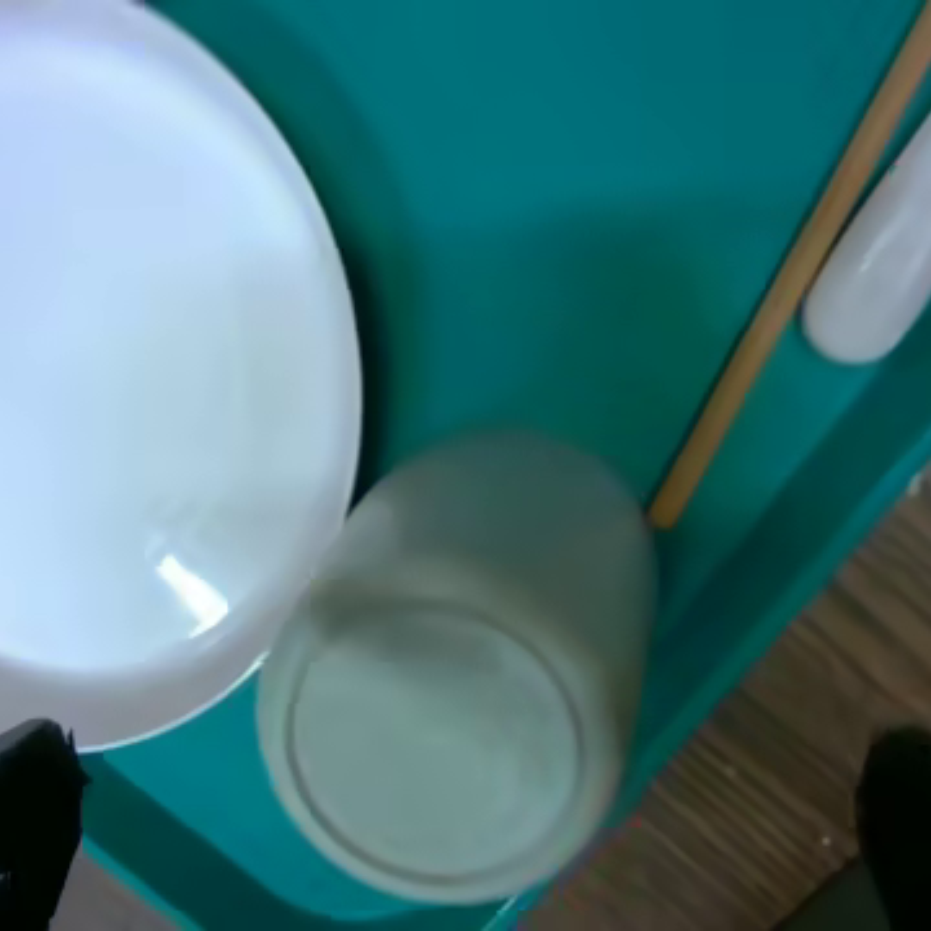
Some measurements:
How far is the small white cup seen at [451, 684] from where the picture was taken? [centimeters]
Approximately 12.1 cm
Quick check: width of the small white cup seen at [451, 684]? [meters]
Approximately 0.054 m
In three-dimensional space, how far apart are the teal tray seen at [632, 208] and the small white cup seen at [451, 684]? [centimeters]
Approximately 11.9 cm
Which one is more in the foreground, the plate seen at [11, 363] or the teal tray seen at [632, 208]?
The teal tray
